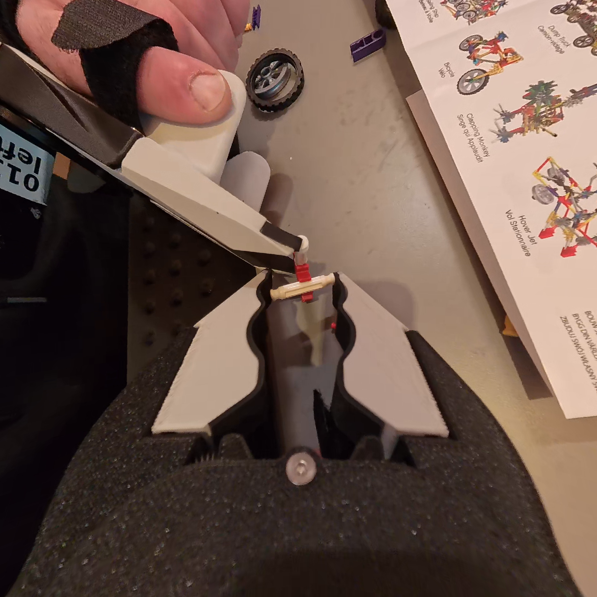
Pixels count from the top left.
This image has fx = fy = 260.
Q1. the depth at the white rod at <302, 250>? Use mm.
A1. 108

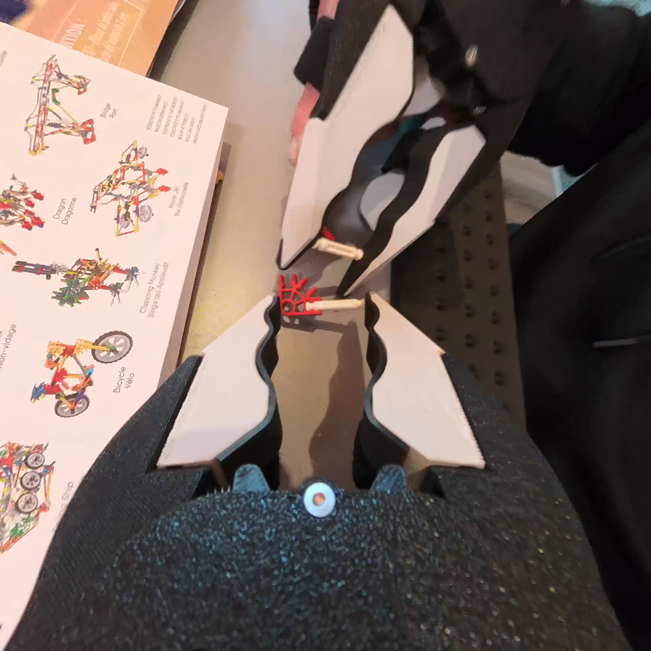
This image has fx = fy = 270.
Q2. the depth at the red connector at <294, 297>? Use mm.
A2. 158

